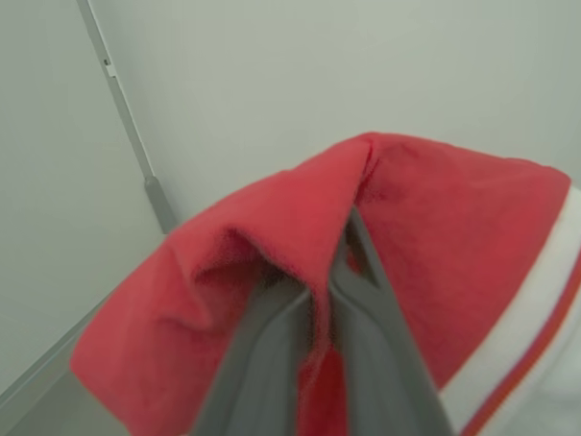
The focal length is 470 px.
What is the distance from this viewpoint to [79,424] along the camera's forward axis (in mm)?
801

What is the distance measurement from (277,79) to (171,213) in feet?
1.41

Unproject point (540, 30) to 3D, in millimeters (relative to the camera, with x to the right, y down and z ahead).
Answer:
(336, -252, 603)

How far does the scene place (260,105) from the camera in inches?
33.44

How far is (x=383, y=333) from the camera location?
7.7 cm

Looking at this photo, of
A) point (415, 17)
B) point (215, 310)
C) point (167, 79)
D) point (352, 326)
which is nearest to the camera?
point (352, 326)

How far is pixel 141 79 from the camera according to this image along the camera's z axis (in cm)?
92.1

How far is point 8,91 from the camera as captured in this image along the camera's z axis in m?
0.74

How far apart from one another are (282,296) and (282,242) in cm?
1.0

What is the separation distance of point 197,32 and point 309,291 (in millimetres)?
820

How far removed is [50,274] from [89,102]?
12.62 inches

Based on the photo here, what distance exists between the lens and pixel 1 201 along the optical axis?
759mm

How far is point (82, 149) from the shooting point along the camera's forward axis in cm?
87.9

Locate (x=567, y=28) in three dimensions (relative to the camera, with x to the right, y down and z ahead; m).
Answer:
(0.365, -0.249, 0.589)

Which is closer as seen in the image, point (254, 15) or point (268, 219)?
point (268, 219)

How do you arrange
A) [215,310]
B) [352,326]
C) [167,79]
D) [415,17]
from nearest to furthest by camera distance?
[352,326]
[215,310]
[415,17]
[167,79]

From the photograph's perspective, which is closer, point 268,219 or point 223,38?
point 268,219

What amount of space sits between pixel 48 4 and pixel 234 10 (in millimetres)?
322

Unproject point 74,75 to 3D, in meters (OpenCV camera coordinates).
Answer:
(-0.392, -0.259, 0.847)

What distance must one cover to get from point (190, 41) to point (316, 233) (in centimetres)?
82.6

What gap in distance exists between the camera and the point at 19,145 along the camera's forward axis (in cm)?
77.3

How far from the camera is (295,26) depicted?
2.432 feet

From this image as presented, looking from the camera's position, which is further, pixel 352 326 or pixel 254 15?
pixel 254 15
